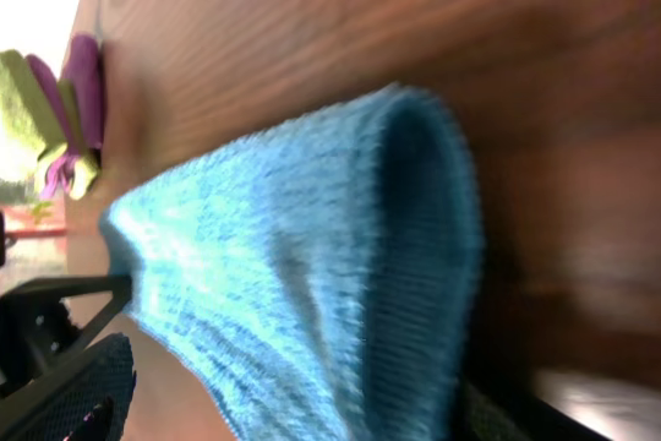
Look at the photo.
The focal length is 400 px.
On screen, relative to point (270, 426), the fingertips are higher.
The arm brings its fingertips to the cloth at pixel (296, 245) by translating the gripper 0.005 metres right, 0.027 metres up and 0.011 metres forward.
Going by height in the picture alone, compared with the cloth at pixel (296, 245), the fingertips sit lower.
